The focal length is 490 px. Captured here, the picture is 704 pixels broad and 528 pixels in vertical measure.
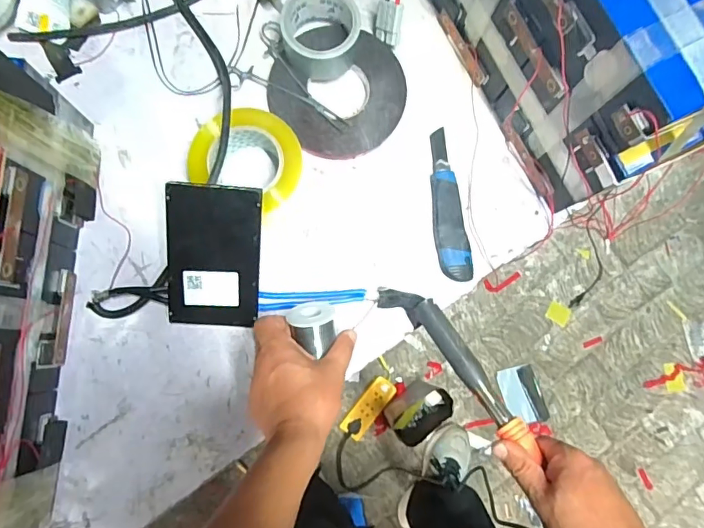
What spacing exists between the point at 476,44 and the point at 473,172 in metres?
0.157

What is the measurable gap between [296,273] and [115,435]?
27.5 cm

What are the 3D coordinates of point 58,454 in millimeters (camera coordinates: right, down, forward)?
(-324, 211, 536)

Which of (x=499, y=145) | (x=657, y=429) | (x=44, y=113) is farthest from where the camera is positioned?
(x=657, y=429)

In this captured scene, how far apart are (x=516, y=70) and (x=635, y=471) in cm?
120.6

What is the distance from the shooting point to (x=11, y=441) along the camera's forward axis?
1.553 ft

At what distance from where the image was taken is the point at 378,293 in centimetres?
58.5

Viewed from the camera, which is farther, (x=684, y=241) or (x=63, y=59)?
(x=684, y=241)

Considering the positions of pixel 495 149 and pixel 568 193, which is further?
pixel 495 149

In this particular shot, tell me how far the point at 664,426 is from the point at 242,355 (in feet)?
4.153

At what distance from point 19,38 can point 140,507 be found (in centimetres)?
58.8

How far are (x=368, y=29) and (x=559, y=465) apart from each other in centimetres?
55.9

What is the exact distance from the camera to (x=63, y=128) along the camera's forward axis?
20.32 inches

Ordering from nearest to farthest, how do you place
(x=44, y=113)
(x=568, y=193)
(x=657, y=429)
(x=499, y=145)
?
(x=44, y=113) → (x=568, y=193) → (x=499, y=145) → (x=657, y=429)

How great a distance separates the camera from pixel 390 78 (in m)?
0.620

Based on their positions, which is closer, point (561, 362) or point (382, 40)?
point (382, 40)

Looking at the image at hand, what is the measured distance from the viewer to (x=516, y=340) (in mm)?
1332

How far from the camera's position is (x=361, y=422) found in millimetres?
1243

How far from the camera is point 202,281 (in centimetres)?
54.5

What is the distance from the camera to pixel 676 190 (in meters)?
1.425

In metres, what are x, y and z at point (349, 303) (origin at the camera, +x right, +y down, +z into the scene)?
(-0.003, 0.047, 0.573)

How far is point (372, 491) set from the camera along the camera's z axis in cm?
124.3

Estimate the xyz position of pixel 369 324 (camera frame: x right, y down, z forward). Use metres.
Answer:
(0.020, 0.072, 0.578)
